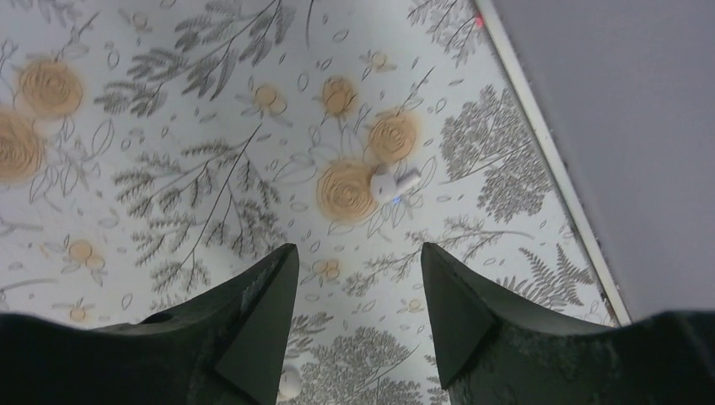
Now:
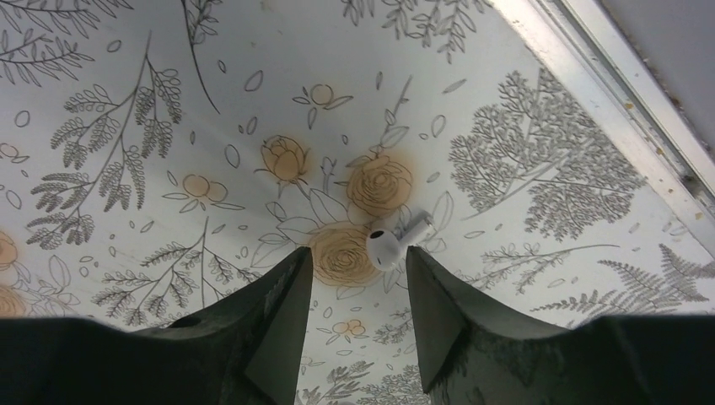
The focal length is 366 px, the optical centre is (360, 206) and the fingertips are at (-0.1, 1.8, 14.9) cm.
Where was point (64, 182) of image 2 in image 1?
[165, 59]
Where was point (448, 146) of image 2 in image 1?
[443, 122]
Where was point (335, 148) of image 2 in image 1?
[373, 99]
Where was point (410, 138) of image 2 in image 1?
[421, 108]
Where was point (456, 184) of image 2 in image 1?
[441, 152]
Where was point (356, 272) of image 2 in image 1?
[351, 210]
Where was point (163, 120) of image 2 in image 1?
[269, 39]
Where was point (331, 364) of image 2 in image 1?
[296, 309]
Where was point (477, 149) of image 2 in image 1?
[459, 131]
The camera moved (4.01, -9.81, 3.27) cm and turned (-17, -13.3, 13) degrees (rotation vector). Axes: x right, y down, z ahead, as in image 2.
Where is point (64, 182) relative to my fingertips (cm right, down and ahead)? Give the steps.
Match in image 1: (165, 59)
Lens distortion: small
Without the rotation = (165, 59) rotated by (17, 13.3, -13) degrees = (202, -18)
Disparity in y = -18 − 182 = -200 px
Pixels from centre = -18 − 206 = -224 px
Depth = (focal length × move down − pixels from centre × move ahead) ÷ disparity = (366 × (-9.81) − (-224) × 3.27) ÷ (-200) = (-3590.46 − (-732.48)) ÷ (-200) = -2857.98 ÷ (-200) = 14.3 cm
Right of the camera ≈ -11.8 cm
Down from the camera ≈ -1.0 cm
Offset = (right, down, depth) − fingertips = (-11.8, -1.0, 14.3) − (-0.1, 1.8, 14.9) = (-11.7, -2.8, -0.6) cm
Between the fingers? no
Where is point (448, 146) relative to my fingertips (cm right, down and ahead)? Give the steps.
Match in image 1: (443, 122)
Lens distortion: small
Without the rotation = (443, 122) rotated by (17, 13.3, -13) degrees = (517, -51)
Disparity in y = -51 − 146 = -197 px
Pixels from centre = -51 − 206 = -257 px
Depth = (focal length × move down − pixels from centre × move ahead) ÷ disparity = (366 × (-9.81) − (-257) × 3.27) ÷ (-197) = (-3590.46 − (-840.39)) ÷ (-197) = -2750.07 ÷ (-197) = 14.0 cm
Right of the camera = (x − centre x) × depth ÷ focal length = (448 − 360) × 14.0 ÷ 366 = 3.4 cm
Down from the camera = (y − centre y) × depth ÷ focal length = (146 − 206) × 14.0 ÷ 366 = -2.3 cm
Offset = (right, down, depth) − fingertips = (3.4, -2.3, 14.0) − (-0.1, 1.8, 14.9) = (3.5, -4.1, -0.9) cm
Between the fingers? no
